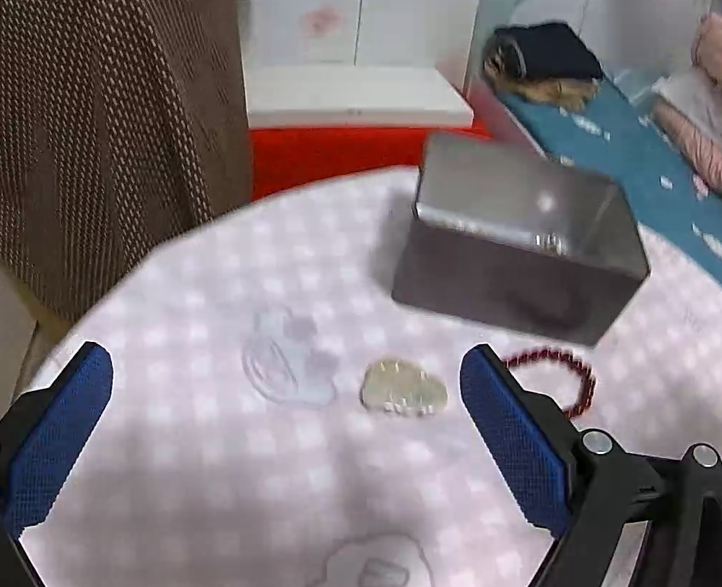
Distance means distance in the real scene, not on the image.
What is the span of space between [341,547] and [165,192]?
1.729 ft

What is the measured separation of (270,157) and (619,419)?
3.209 feet

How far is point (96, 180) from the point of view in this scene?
1.709 ft

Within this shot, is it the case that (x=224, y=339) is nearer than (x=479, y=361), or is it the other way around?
(x=479, y=361)

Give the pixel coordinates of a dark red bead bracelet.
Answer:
[568, 384]

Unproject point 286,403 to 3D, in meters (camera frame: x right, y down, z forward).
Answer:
(-0.036, 0.056, 0.218)

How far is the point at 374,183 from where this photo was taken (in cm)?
33.6

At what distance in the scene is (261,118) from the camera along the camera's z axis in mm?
992

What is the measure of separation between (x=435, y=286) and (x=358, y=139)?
87.2cm

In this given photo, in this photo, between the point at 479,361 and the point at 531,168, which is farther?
the point at 531,168

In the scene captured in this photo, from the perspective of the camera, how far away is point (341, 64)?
1.199 m

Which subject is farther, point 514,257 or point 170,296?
point 170,296

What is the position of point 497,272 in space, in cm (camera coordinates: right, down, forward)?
(7.3, -0.9, 22.9)

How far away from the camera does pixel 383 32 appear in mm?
1153

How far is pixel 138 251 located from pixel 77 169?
0.154 m

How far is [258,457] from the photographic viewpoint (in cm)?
19.8

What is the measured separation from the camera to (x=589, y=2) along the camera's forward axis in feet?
3.669

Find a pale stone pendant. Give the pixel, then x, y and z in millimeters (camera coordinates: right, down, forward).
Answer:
[403, 389], at (23, 49, 224)

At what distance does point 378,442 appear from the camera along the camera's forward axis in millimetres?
211
